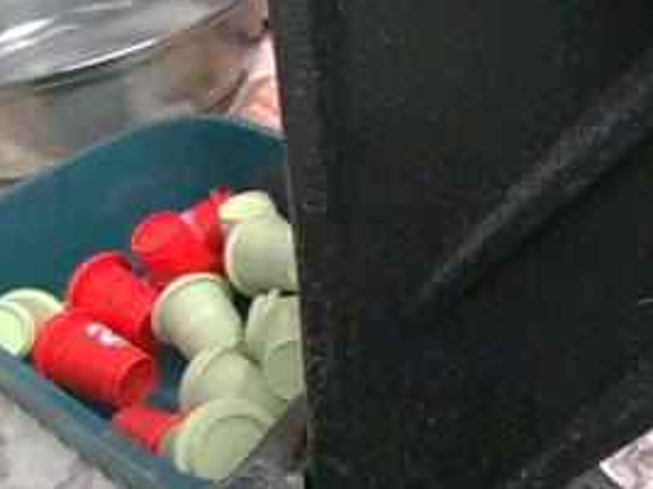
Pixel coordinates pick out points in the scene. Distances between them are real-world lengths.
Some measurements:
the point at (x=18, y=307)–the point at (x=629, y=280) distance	0.350 m
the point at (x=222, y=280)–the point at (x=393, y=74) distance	0.334 m
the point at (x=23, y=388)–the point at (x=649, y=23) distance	0.306 m
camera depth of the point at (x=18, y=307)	0.404 m
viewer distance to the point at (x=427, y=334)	0.098 m
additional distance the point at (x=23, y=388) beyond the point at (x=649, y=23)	0.266 m
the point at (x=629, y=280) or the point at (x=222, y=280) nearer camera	the point at (x=629, y=280)
